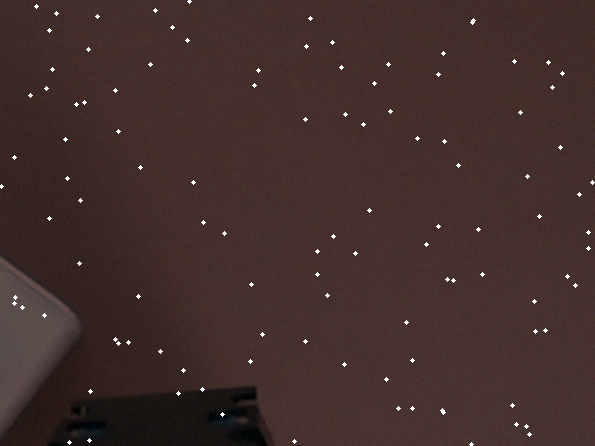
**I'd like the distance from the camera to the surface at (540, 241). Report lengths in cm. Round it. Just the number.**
39

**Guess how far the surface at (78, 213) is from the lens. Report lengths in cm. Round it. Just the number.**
39

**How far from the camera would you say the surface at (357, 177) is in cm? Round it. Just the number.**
39

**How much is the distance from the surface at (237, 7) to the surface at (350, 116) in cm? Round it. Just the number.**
7

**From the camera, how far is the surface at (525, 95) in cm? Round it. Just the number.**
40

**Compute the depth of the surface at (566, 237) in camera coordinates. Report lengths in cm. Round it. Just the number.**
39

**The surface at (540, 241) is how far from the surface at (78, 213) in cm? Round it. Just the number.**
21

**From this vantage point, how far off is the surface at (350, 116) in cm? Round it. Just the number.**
40

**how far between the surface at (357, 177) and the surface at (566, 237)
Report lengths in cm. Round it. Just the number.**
10

